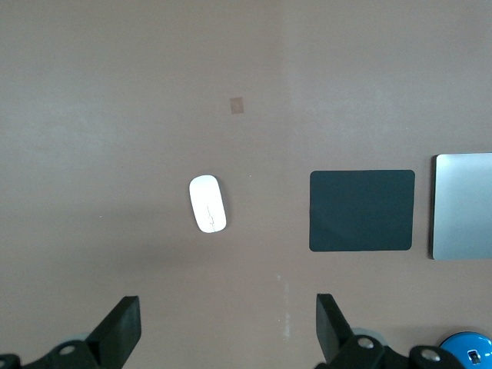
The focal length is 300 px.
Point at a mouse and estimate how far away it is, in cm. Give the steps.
Position in the image: (205, 196)
Endpoints: (200, 176), (214, 231)
Span in pixels = √((214 − 200)² + (231 − 176)²) = 57 px
Physical span ≈ 11.1 cm
Depth = focal length × physical span / span in pixels = 300 × 11.1 / 57 = 58.4 cm
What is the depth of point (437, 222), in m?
0.591
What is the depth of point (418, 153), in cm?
58.0
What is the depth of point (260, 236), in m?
0.599
